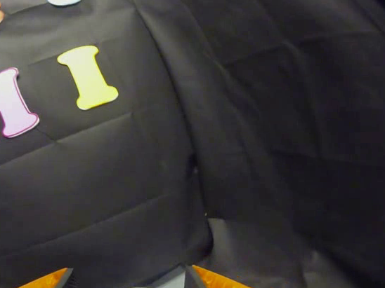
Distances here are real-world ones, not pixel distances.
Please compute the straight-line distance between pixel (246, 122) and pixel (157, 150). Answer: 38.4 cm
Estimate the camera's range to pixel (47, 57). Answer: 75.6 cm
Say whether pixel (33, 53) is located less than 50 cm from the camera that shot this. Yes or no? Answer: no
